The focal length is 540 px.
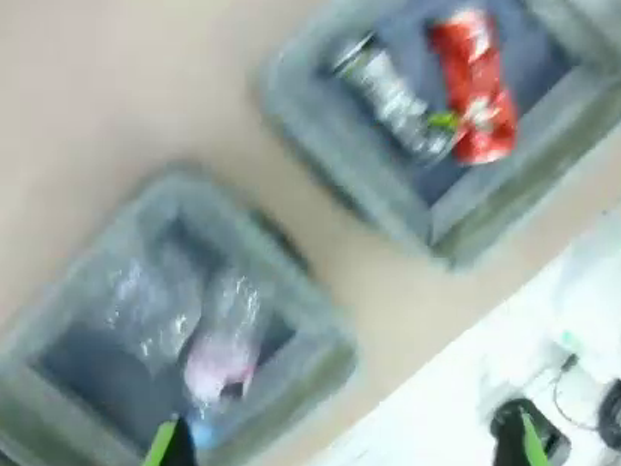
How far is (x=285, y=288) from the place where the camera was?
451mm

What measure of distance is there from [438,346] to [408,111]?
233 mm

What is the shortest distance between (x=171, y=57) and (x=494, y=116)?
0.869 feet

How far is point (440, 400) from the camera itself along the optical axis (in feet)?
2.31

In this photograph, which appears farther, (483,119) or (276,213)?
(276,213)

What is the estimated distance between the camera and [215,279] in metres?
0.43

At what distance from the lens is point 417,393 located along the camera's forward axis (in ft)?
2.28

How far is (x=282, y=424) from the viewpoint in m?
0.44

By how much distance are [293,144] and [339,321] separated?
0.15 m

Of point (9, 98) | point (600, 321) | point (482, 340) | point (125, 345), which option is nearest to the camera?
point (9, 98)

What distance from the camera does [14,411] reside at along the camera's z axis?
1.401ft

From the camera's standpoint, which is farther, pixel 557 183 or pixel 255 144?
pixel 255 144

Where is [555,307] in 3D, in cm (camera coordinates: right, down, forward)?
(33.1, 9.6, 68.0)

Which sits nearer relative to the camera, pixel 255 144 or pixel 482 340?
pixel 255 144

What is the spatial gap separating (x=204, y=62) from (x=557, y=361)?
2.033 feet

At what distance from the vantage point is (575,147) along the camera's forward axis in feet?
1.39

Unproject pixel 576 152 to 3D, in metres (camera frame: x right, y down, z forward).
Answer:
(0.220, -0.071, 0.415)

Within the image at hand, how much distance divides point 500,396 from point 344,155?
0.47 metres

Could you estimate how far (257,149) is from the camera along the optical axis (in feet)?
1.47

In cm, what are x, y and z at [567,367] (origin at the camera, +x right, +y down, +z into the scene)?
(37.0, 18.7, 70.5)

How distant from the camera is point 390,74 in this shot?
1.401ft

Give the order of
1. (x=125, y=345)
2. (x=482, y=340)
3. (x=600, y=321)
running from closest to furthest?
1. (x=125, y=345)
2. (x=600, y=321)
3. (x=482, y=340)

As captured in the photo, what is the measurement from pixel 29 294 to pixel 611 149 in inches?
22.85
